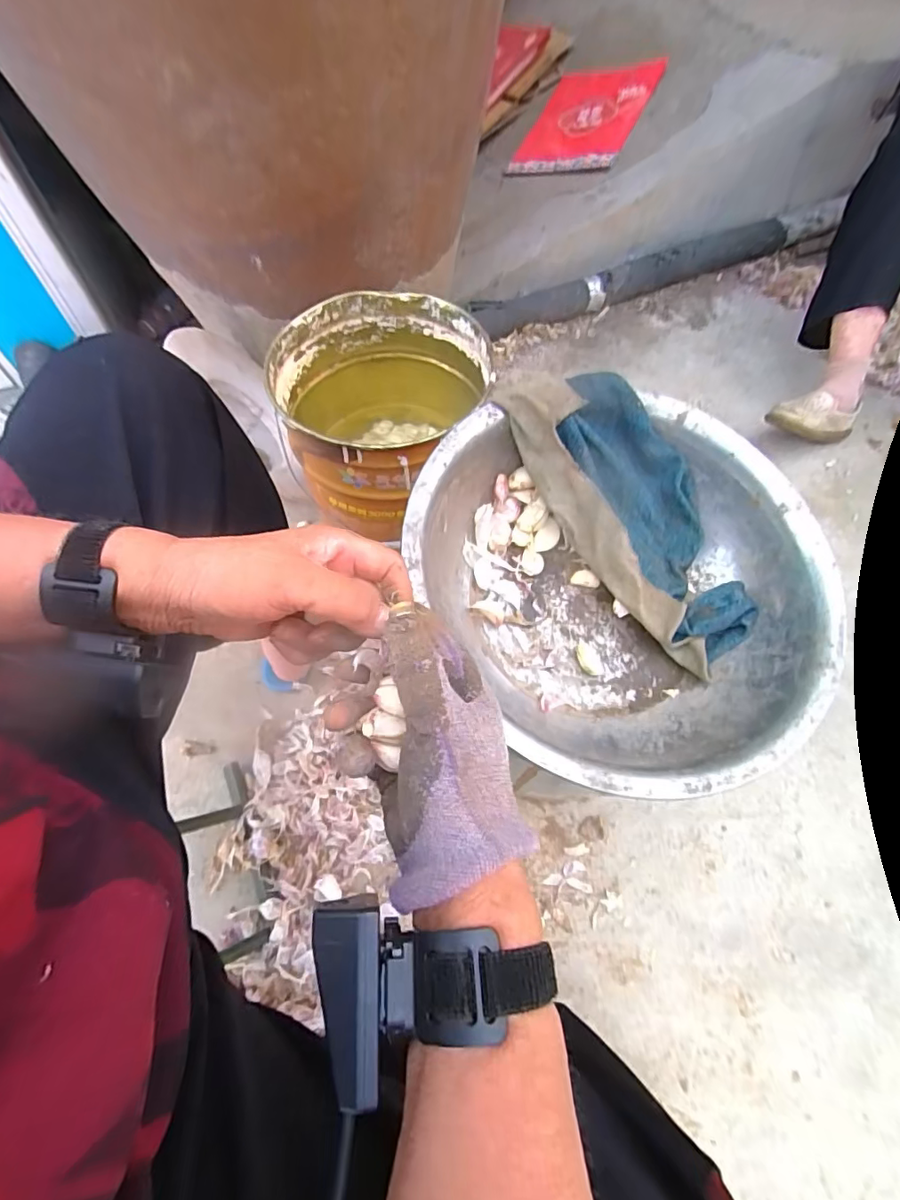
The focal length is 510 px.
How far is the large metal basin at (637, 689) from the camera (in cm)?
43.2
